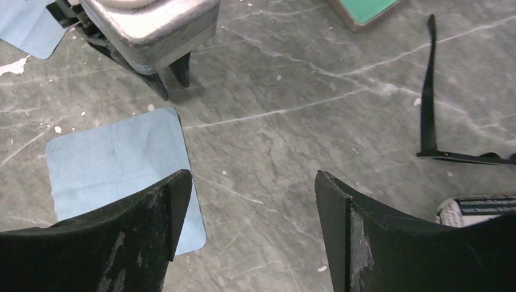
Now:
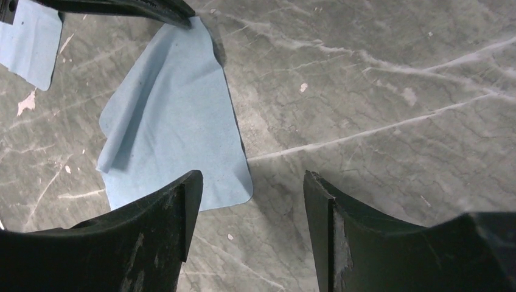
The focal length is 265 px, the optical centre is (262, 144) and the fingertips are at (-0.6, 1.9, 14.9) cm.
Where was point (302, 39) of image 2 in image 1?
[279, 52]
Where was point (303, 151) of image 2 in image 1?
[277, 113]
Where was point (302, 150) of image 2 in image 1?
[277, 113]
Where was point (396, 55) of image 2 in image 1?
[326, 67]
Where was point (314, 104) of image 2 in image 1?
[285, 87]
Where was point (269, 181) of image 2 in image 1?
[255, 132]
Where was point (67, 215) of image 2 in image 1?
[47, 174]
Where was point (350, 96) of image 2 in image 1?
[304, 84]
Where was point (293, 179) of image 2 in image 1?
[271, 130]
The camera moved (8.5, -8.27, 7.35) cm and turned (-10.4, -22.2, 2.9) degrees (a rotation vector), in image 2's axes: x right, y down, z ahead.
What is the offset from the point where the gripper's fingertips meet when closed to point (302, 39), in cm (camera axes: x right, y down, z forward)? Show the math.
Same point in image 1: (279, 52)
Lens distortion: small
Corrected for the turn = (279, 52) rotated by (10.4, 22.2, -2.9) degrees = (390, -25)
Shift in x = 390 - 302 = 88 px
Pixels from centre = 390 - 262 = 128 px
Depth = (focal length · move right - pixels from centre · move ahead) / shift = (265 · 8.5 - 128 · 7.35) / 88 = (2252.5 - 940.8) / 88 = 1311.7 / 88 = 14.9 cm
Right of the camera = (x - centre x) · depth / focal length = (302 - 262) · 14.9 / 265 = 2.2 cm
Down from the camera = (y - centre y) · depth / focal length = (39 - 144) · 14.9 / 265 = -5.9 cm
Offset = (right, down, depth) - fingertips = (2.2, -5.9, 14.9) - (-0.6, 1.9, 14.9) = (2.8, -7.8, 0.0) cm
Between the fingers? no
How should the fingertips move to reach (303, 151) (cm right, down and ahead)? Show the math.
Same point in image 1: (277, 113)
Lens distortion: small
Corrected for the turn = (277, 113) rotated by (10.4, 22.2, -2.9) degrees = (388, 52)
Shift in y = 52 - 151 = -99 px
Pixels from centre = 52 - 144 = -92 px
Depth = (focal length · move down - pixels from centre · move ahead) / shift = (265 · (-8.27) - (-92) · 7.35) / (-99) = (-2191.55 - (-676.2)) / (-99) = -1515.35 / (-99) = 15.3 cm
Right of the camera = (x - centre x) · depth / focal length = (303 - 262) · 15.3 / 265 = 2.4 cm
Down from the camera = (y - centre y) · depth / focal length = (151 - 144) · 15.3 / 265 = 0.4 cm
Offset = (right, down, depth) - fingertips = (2.4, 0.4, 15.3) - (-0.6, 1.9, 14.9) = (3.0, -1.5, 0.4) cm
Between the fingers? maybe
